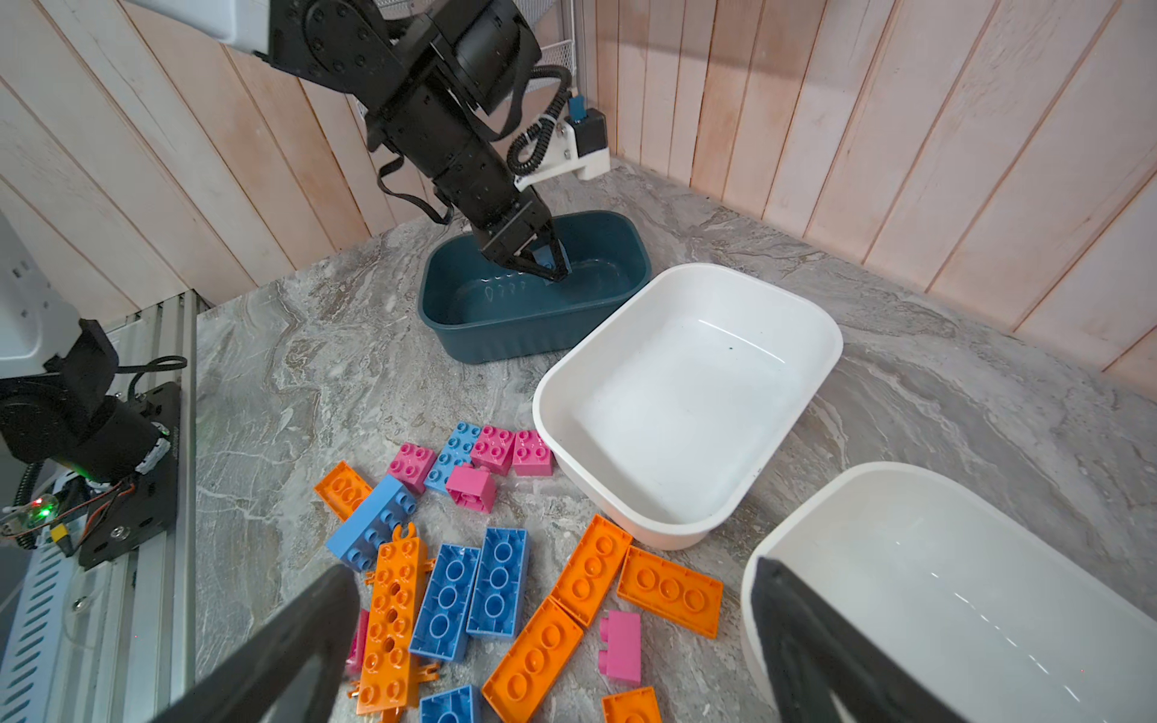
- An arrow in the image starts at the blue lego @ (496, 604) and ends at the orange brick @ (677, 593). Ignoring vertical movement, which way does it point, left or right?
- right
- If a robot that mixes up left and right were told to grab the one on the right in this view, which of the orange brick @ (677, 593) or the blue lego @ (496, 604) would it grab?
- the blue lego
